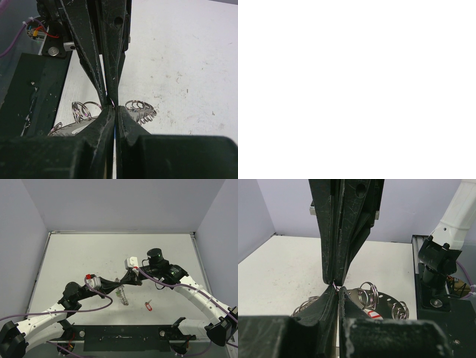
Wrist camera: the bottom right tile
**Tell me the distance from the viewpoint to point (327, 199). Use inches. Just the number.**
5.0

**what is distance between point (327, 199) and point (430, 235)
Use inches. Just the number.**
14.3

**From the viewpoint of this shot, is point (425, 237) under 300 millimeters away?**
nope

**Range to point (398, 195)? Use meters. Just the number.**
0.662

